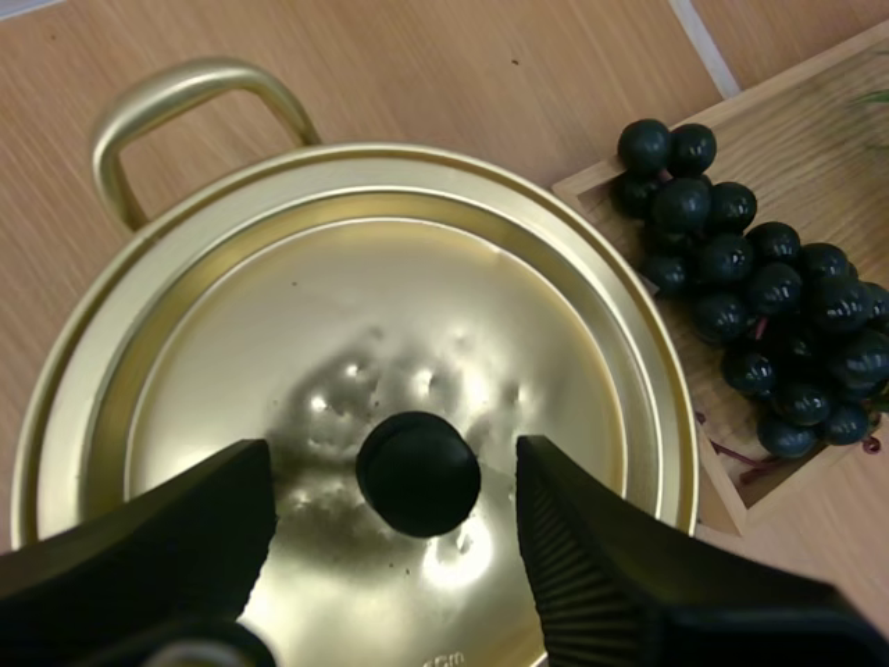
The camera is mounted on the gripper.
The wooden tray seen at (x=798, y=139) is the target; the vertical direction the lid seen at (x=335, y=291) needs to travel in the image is up.
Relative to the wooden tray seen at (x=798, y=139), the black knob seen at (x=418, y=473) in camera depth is closer.
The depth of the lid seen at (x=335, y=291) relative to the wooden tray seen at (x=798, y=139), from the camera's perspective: closer.
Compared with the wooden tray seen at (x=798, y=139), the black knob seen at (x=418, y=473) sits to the left in the photo.
